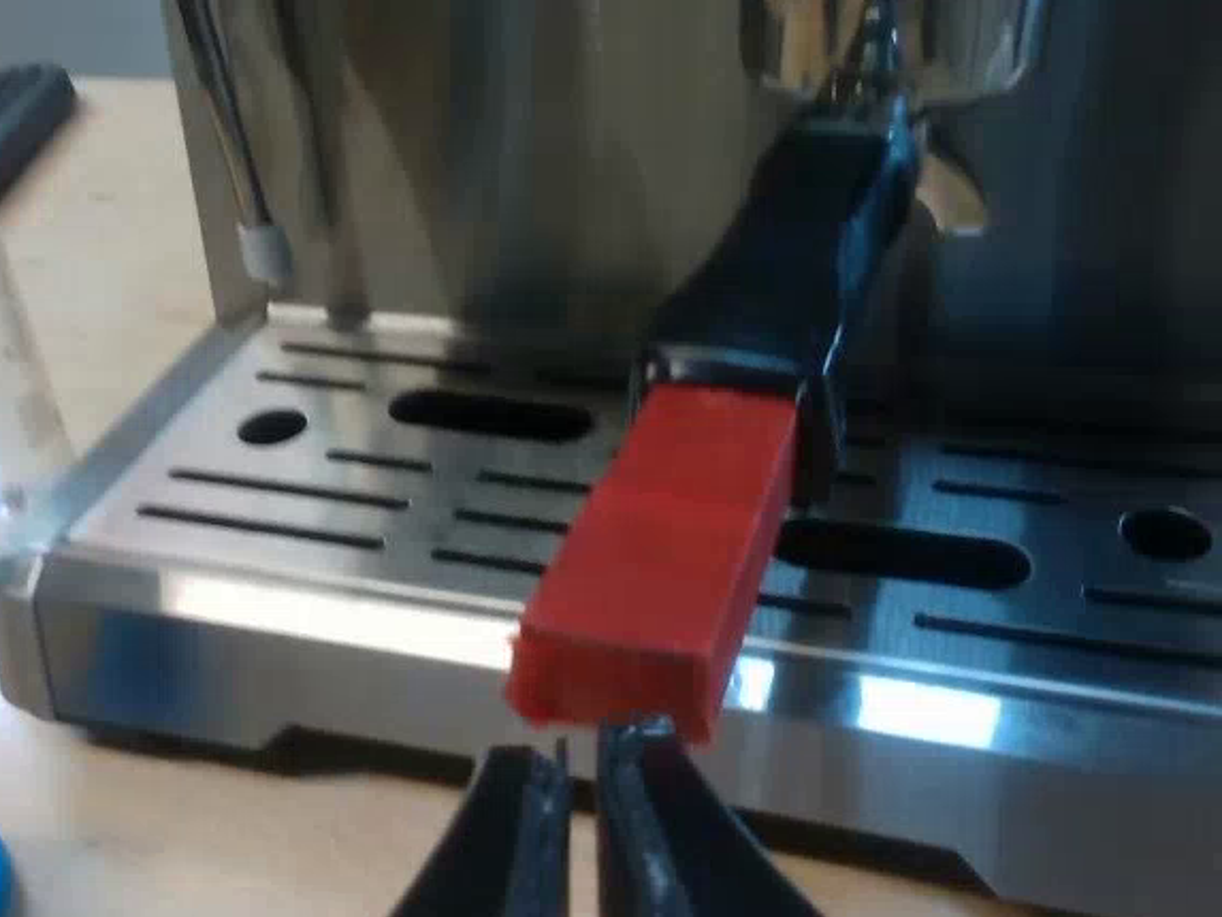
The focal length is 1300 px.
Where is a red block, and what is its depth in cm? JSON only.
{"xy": [636, 617], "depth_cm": 13.7}
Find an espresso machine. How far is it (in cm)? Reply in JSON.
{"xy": [461, 192], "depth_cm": 35.6}
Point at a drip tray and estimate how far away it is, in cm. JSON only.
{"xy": [977, 672], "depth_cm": 26.2}
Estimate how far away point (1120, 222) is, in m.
0.309
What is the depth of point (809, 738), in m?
0.266
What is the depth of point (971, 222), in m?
0.275
